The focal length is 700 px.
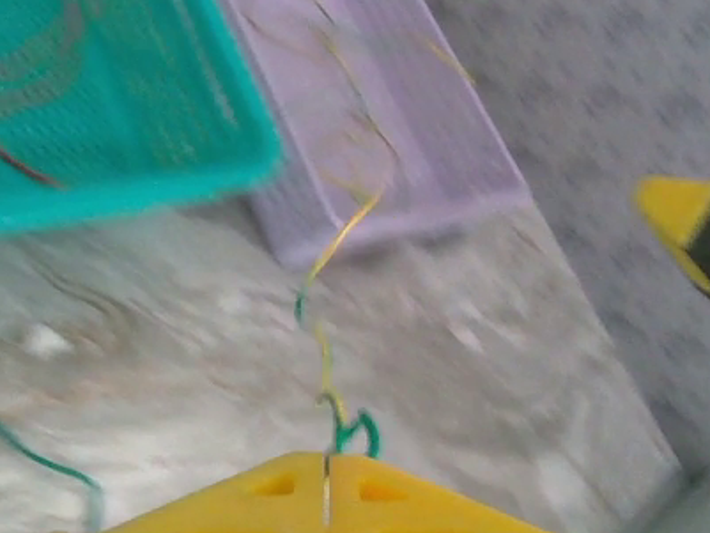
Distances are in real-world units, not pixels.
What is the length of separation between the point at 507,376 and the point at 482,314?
60mm

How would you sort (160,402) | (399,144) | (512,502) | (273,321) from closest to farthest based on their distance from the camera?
(160,402)
(273,321)
(512,502)
(399,144)

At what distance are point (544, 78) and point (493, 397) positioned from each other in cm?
43.8

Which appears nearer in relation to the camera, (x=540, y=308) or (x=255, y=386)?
(x=255, y=386)

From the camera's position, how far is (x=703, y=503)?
0.75 meters

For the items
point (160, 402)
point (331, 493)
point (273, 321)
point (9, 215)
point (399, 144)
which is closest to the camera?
point (331, 493)

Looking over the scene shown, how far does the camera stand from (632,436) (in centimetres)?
72.4

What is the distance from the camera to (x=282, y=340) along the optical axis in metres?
0.50

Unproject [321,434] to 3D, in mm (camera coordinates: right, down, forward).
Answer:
(-24, 116, 487)

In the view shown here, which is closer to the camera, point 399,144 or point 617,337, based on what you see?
point 399,144

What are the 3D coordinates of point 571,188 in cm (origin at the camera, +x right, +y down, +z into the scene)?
(26.4, -9.6, 86.3)

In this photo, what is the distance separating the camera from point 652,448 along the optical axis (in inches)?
28.95

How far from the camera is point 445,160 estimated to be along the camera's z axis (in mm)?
689

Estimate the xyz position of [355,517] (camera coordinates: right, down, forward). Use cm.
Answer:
(0.0, 2.6, 7.3)

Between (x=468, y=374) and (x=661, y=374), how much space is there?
1.110 feet

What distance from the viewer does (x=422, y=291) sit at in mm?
619

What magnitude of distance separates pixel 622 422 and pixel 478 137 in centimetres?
32.5

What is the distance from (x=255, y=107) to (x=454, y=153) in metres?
0.29

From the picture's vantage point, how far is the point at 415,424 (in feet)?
1.79

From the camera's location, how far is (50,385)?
0.39 metres

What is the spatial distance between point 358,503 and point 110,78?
48.4 centimetres

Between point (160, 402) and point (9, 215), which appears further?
point (160, 402)

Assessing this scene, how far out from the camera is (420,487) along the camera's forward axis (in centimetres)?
8.1
